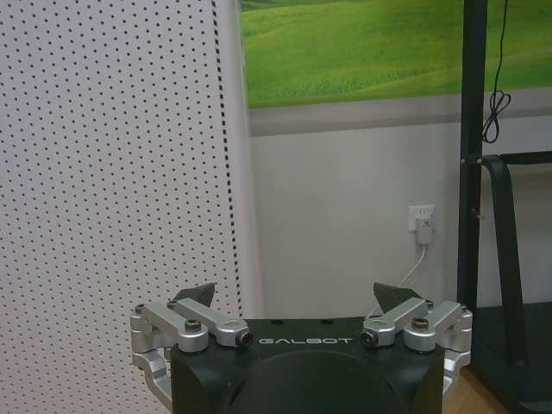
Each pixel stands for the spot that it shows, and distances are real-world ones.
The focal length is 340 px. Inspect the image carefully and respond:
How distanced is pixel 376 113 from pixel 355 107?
0.221 ft

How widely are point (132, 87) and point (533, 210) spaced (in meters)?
1.229

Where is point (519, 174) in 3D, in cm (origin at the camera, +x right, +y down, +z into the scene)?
(78.2, -12.3, 108.3)

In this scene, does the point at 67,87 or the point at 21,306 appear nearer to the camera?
the point at 67,87

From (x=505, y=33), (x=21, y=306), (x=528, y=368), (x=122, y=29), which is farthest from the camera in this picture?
(x=505, y=33)

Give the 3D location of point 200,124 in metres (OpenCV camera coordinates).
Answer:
(-0.123, -0.142, 0.546)

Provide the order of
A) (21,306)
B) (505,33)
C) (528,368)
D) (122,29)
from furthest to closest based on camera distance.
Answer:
(505,33) → (528,368) → (21,306) → (122,29)

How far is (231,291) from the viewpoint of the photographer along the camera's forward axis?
0.595 meters

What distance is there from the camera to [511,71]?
1.027 metres

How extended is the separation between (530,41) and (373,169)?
1.960 feet

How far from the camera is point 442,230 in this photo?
3.658 feet

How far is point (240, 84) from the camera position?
584 mm

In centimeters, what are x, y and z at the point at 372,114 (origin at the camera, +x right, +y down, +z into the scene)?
(29.5, -30.5, 105.0)

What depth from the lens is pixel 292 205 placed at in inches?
43.43

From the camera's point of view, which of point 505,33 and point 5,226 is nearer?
point 5,226

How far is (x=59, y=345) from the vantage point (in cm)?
60.9

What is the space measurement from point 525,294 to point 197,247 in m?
1.164

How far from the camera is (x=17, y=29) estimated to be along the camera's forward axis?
0.517 meters

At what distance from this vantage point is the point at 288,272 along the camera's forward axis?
3.749 ft

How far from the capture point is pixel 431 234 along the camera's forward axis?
1078 mm

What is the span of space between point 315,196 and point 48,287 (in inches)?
29.58

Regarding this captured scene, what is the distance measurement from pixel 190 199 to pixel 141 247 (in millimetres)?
119

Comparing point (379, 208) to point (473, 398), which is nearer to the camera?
point (473, 398)
